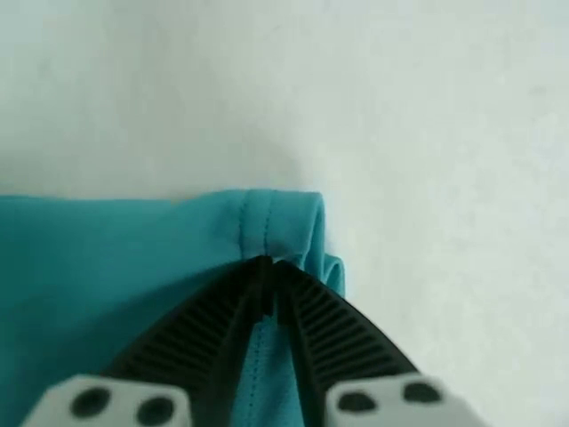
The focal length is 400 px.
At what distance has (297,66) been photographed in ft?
0.415

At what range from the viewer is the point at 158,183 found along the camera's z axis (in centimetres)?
13.1

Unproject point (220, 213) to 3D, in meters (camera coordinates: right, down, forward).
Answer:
(-0.023, 0.000, 0.125)

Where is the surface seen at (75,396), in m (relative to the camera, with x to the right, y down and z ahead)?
(-0.039, 0.033, 0.072)

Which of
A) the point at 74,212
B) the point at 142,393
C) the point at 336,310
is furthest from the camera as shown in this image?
the point at 74,212

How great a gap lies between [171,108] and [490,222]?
10.8 cm

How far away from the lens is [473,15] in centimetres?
12.3

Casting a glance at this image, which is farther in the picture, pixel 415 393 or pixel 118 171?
pixel 118 171

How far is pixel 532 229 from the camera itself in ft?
0.419

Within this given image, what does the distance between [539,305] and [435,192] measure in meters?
0.050

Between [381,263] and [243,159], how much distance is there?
0.184ft

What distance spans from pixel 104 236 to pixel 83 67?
54 millimetres

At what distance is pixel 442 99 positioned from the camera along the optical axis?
0.125m

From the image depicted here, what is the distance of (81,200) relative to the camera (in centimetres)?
12.9

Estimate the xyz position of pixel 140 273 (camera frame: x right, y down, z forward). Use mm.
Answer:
(-49, 19, 128)

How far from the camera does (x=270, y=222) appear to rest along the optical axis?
0.403 ft

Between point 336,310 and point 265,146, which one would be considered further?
point 265,146

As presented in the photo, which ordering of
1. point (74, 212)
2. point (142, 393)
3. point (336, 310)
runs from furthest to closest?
point (74, 212)
point (336, 310)
point (142, 393)

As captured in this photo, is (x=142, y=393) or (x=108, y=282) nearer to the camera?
(x=142, y=393)

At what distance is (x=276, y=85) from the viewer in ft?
0.417

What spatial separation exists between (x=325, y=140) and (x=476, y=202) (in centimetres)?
5.2

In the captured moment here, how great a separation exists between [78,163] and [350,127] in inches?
3.50

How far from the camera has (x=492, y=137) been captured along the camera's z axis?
0.126 meters
